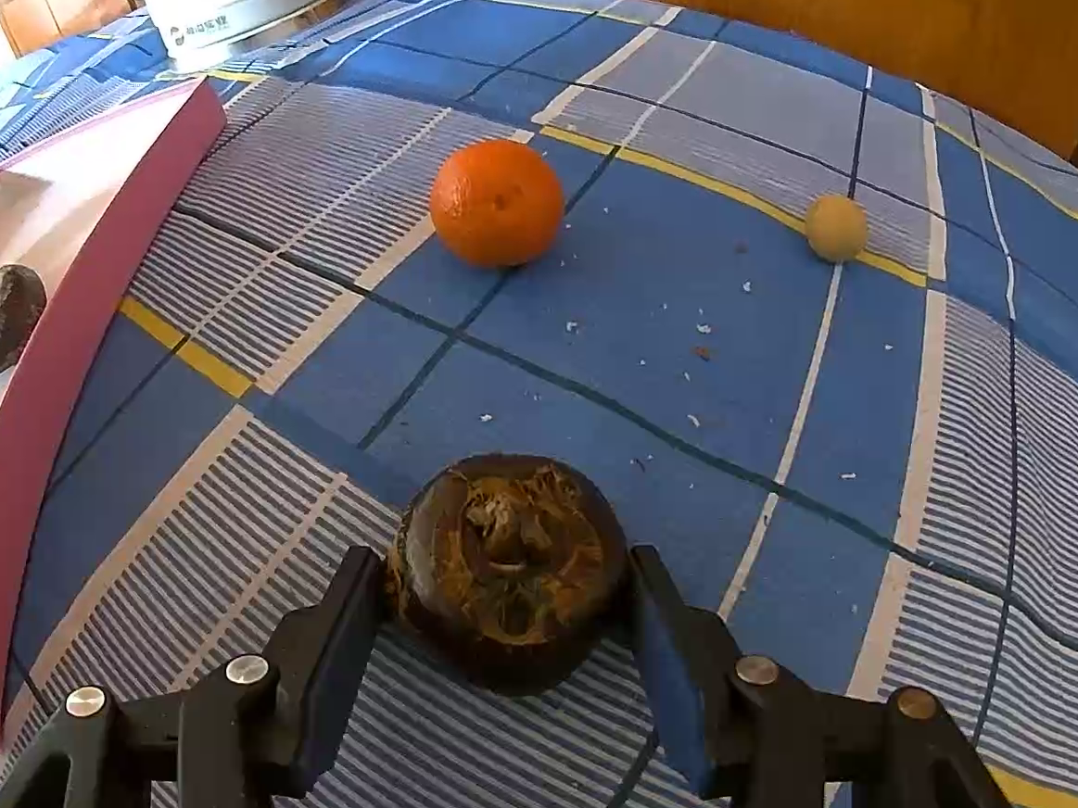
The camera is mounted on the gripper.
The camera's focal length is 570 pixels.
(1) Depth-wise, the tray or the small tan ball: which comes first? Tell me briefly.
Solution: The small tan ball is closest.
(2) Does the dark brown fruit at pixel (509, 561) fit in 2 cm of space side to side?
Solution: No
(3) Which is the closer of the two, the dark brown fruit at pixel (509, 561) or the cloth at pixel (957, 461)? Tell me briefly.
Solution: The dark brown fruit is closest.
